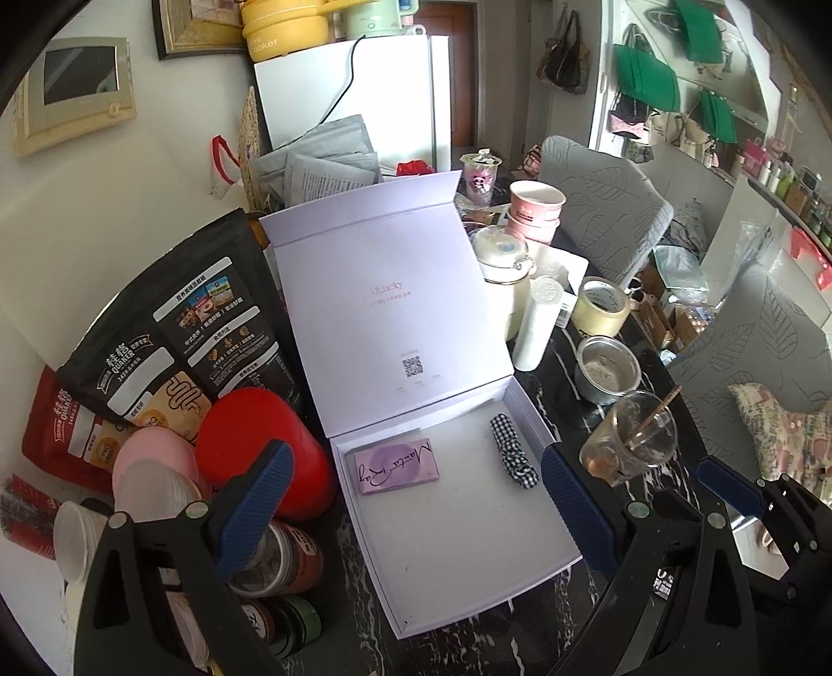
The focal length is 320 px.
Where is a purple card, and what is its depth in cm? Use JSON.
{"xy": [397, 466], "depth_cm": 34.2}
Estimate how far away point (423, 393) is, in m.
0.34
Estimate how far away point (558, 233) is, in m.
0.66
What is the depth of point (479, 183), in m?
0.66
